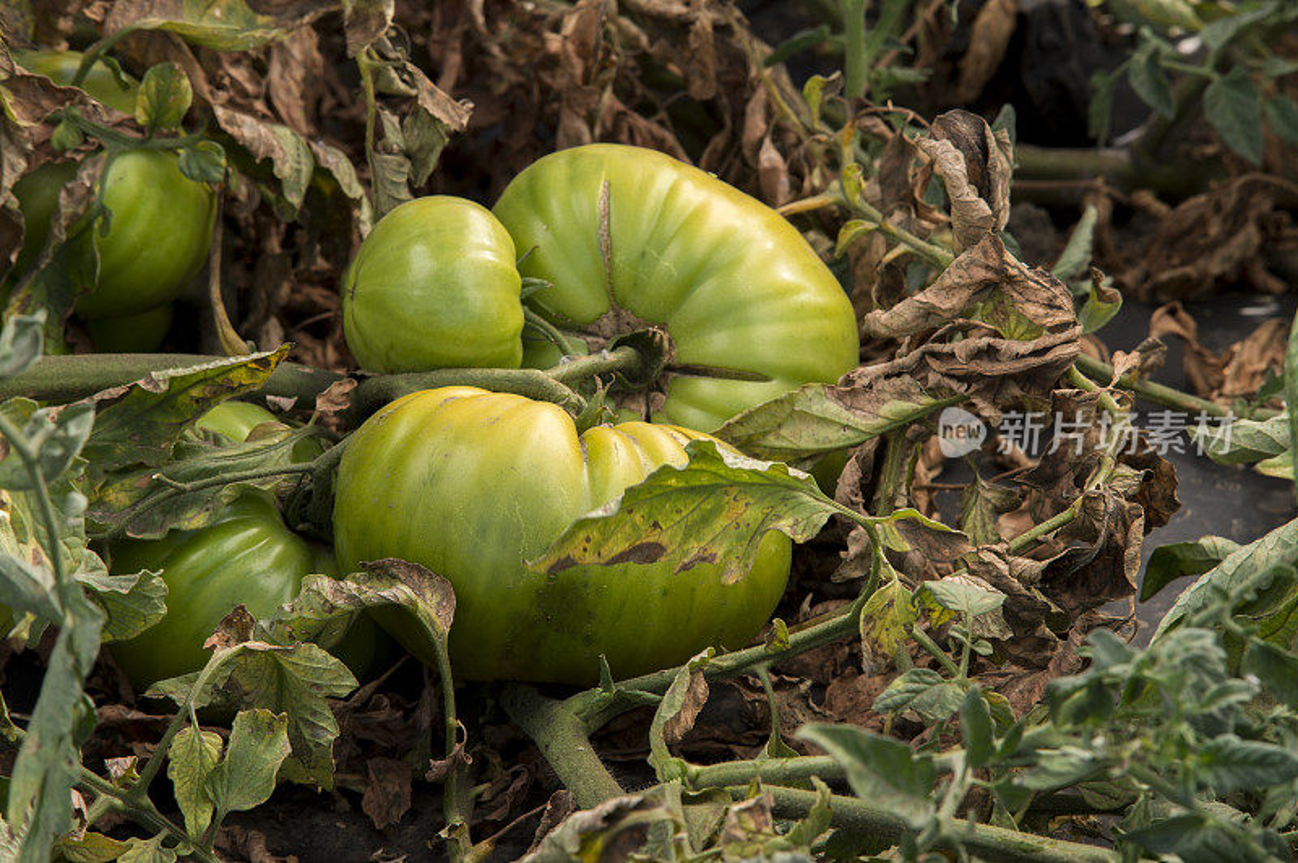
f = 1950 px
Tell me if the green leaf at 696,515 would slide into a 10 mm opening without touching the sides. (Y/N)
N
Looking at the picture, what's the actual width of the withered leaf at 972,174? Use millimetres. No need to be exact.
19
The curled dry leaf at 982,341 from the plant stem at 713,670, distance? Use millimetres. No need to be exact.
114
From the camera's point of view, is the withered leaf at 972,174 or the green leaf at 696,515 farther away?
withered leaf
